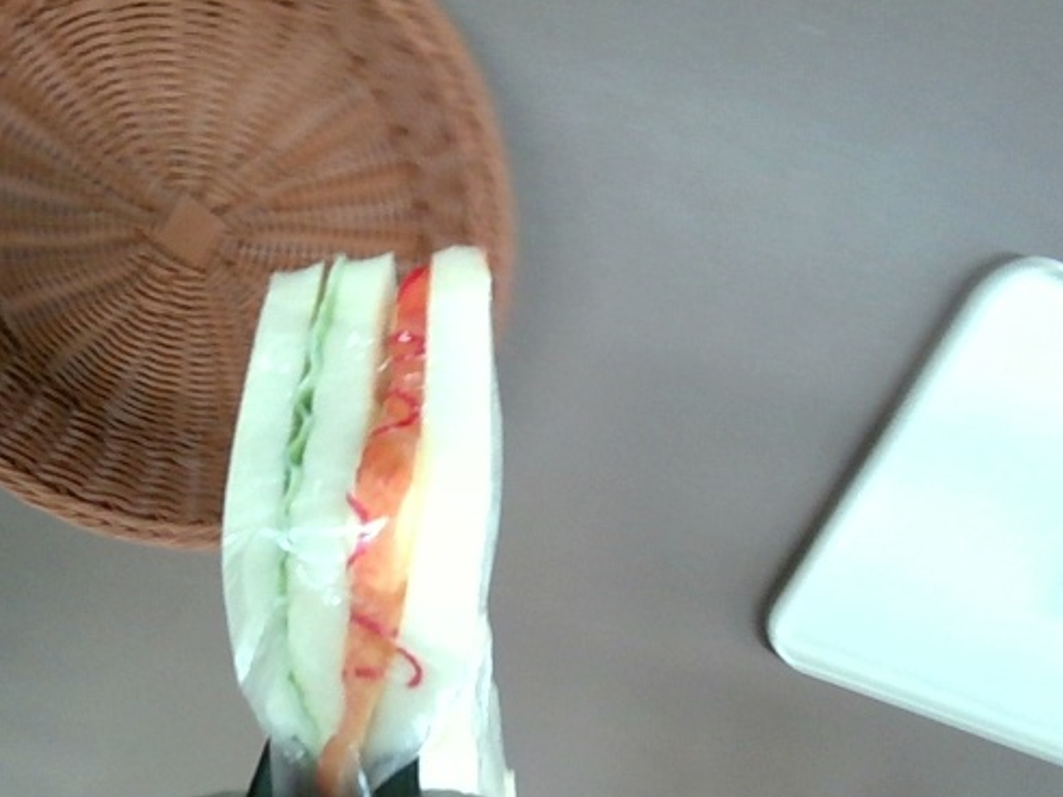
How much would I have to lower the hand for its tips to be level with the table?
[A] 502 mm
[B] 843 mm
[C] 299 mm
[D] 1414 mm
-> C
